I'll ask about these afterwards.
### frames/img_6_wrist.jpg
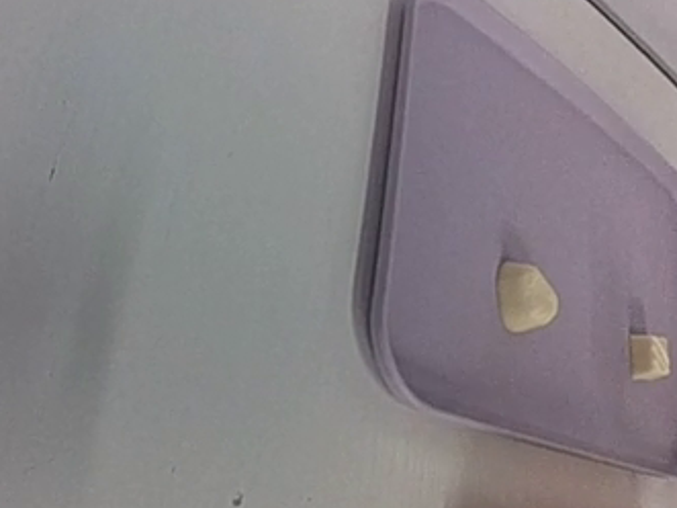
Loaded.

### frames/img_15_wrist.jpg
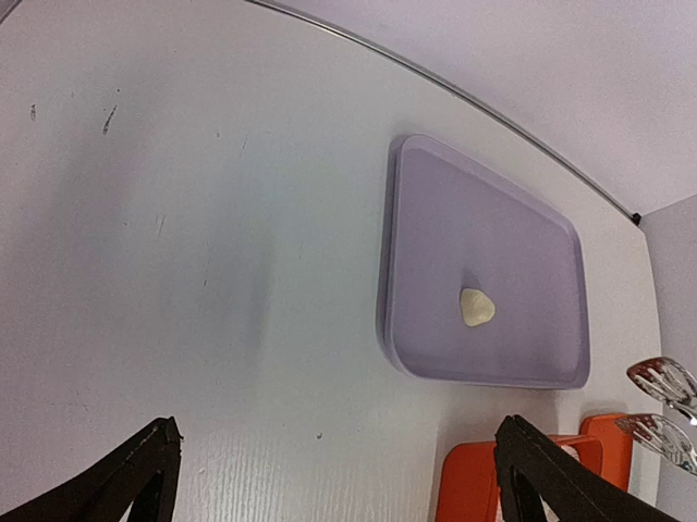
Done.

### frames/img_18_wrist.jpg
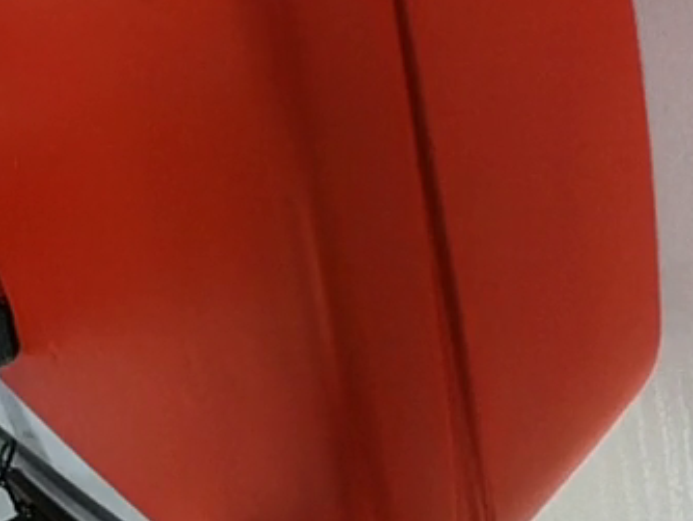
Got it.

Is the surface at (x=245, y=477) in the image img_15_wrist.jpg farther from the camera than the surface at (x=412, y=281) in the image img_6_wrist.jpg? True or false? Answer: false
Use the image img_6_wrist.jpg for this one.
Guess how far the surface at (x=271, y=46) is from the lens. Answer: around 10.8 inches
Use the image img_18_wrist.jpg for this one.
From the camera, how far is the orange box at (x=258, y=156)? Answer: around 2.4 inches
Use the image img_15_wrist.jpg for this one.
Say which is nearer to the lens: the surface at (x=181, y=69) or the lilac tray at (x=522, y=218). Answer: the surface at (x=181, y=69)
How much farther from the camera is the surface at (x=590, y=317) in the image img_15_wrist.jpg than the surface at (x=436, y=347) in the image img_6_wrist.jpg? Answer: 4.9 inches
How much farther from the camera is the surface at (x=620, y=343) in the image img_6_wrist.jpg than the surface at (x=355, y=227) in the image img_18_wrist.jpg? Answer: 12.9 inches
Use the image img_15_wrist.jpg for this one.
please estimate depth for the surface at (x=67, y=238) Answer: around 7.3 inches
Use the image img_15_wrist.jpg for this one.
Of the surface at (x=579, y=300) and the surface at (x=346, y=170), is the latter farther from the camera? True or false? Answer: false
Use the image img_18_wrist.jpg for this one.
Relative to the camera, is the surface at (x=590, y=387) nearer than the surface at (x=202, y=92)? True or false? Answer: false
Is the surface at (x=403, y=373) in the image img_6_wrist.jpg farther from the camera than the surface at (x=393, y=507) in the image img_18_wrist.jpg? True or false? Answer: true
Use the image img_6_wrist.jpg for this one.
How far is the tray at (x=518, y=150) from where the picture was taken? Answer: around 14.3 inches
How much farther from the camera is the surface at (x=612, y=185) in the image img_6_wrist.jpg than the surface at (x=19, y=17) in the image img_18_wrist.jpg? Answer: 13.2 inches
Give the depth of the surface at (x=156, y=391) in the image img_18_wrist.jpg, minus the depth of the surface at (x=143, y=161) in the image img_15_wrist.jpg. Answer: -4.8 inches
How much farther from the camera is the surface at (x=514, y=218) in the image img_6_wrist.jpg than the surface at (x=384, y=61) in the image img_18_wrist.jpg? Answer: 11.2 inches
